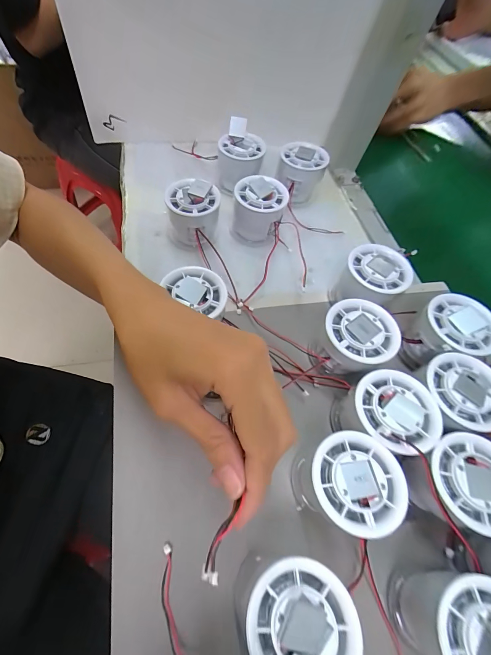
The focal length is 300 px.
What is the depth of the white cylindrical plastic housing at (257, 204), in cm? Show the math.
Endpoints: (259, 174), (259, 243)
True size ≈ 7.7 cm
Size in pixels = 243 - 174 = 69 px
Distance = focal length * true size / size in pixels = 300 * 7.7 / 69 = 33.5 cm
